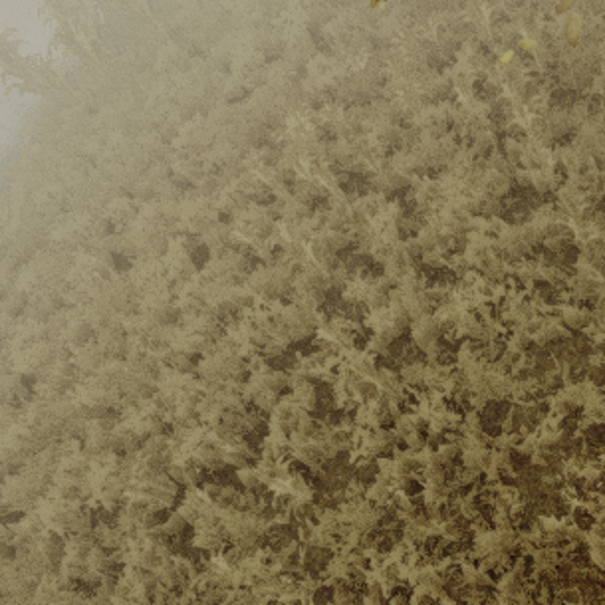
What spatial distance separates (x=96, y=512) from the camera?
7379 millimetres

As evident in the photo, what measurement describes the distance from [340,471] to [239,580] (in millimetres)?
1253

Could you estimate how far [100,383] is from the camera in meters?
7.93

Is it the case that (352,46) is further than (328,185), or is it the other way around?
(352,46)

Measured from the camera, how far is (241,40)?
9.76 meters

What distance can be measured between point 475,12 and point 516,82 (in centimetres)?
139

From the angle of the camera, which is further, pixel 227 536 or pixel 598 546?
pixel 227 536

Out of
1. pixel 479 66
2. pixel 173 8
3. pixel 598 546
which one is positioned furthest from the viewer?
pixel 173 8

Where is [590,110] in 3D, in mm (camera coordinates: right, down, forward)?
(3003, -2035, 6479)

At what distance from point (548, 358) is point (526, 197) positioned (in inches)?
78.0

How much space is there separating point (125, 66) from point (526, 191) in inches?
333

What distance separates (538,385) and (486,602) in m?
1.68

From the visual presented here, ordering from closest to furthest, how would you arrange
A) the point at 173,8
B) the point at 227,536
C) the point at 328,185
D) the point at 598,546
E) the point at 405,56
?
1. the point at 598,546
2. the point at 227,536
3. the point at 328,185
4. the point at 405,56
5. the point at 173,8

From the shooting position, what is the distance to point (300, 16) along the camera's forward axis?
387 inches

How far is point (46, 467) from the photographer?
7.91 metres

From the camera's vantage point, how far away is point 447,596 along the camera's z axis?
201 inches

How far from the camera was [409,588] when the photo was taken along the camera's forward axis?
5291 millimetres

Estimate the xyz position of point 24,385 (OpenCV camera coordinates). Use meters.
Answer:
(-3.99, 1.14, 9.26)

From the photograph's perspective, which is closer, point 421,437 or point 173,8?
point 421,437

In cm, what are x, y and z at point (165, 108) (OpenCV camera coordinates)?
(-227, -325, 1014)

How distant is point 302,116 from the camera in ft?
26.5

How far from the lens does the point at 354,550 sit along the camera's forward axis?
566 cm

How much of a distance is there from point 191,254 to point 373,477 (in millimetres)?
4224
